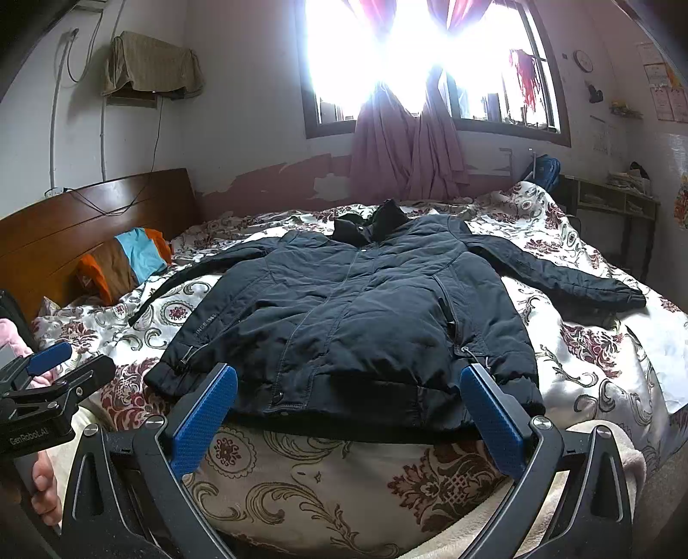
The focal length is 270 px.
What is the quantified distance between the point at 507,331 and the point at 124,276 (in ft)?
3.654

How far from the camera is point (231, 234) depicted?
1.213 m

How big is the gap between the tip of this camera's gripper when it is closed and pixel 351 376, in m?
0.081

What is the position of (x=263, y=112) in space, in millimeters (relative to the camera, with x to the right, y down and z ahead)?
(-485, -1068, 1253)

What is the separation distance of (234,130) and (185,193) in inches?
19.88

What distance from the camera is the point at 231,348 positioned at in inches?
10.89

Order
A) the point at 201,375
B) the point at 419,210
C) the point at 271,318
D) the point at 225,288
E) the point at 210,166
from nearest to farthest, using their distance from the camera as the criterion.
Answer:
the point at 201,375, the point at 271,318, the point at 225,288, the point at 419,210, the point at 210,166

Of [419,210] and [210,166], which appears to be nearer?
[419,210]

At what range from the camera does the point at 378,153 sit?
127.6cm

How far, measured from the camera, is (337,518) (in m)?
0.165

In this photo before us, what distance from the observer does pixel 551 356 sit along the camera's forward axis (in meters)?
0.205

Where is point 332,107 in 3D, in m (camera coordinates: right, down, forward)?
(-0.078, -1.075, 1.271)

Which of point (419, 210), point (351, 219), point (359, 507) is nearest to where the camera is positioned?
point (359, 507)

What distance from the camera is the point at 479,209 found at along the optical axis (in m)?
1.133

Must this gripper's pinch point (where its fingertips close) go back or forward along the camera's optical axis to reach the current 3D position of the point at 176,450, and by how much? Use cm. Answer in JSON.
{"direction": "back", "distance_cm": 7.2}

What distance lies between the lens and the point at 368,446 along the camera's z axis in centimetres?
20.7

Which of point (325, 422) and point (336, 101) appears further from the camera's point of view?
point (336, 101)

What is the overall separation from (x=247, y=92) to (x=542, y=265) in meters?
1.719

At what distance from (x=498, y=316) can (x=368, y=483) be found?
218 mm

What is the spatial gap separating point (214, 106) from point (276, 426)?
71.71 inches

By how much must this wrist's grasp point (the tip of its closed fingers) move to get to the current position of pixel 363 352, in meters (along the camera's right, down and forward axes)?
(0.014, 0.014, 0.089)

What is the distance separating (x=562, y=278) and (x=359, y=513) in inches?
18.71

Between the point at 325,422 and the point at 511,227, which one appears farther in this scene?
the point at 511,227

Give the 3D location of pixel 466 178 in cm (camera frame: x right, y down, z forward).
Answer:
(67.3, -63.2, 126.6)

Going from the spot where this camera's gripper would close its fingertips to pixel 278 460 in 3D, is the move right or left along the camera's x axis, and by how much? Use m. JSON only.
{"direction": "left", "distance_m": 0.067}

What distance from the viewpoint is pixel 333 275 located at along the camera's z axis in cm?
50.9

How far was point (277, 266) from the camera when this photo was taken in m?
0.517
